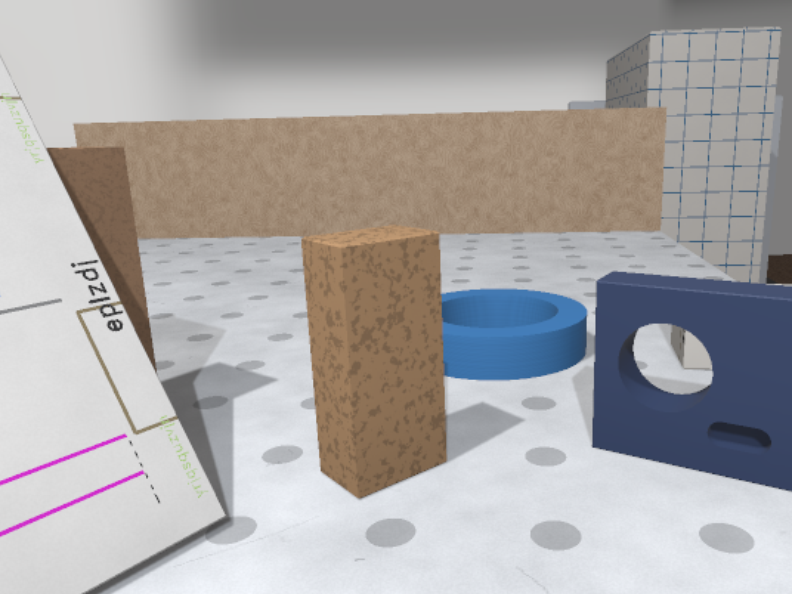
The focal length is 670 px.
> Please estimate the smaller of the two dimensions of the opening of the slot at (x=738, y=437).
roughly 0.4 in
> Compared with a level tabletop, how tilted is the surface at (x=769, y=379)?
roughly 90°
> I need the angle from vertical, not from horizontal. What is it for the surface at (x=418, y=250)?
roughly 0°
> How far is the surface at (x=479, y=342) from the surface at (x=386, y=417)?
roughly 4.5 in
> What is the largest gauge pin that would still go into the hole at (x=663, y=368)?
roughly 1.4 in
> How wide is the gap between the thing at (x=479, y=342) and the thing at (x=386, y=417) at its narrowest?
roughly 3.0 in
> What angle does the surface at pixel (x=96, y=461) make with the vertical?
roughly 35°
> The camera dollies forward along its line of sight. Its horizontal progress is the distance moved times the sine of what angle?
roughly 76°
